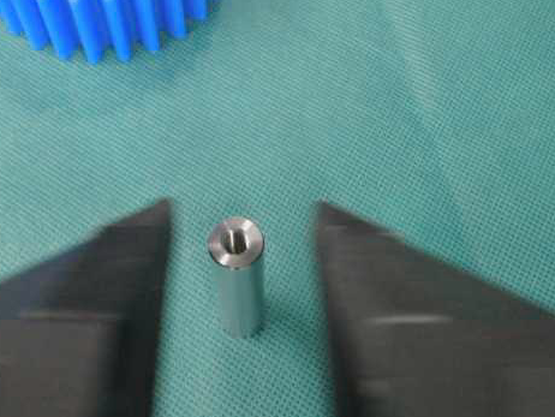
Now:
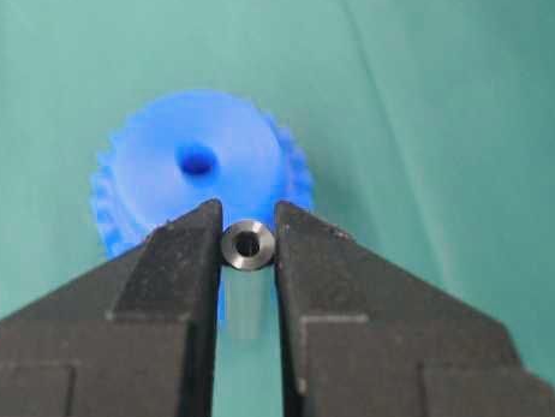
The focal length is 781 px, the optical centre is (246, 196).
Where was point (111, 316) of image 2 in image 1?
on the gripper
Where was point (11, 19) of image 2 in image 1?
out of view
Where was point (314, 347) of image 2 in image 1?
on the gripper
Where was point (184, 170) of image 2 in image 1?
out of view
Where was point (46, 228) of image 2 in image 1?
out of view
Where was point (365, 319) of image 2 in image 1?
on the gripper
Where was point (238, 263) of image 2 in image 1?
moved
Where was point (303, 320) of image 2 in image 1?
on the gripper
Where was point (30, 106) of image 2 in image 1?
out of view
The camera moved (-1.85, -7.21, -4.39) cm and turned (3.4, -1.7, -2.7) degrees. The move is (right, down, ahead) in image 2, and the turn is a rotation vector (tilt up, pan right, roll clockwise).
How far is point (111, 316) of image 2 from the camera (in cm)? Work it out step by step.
Match in image 1: it moves with the camera, so can't triangulate
Depth ≈ 9.6 cm
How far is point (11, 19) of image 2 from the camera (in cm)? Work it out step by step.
Match in image 1: out of view, so can't triangulate
Depth ≈ 35.9 cm
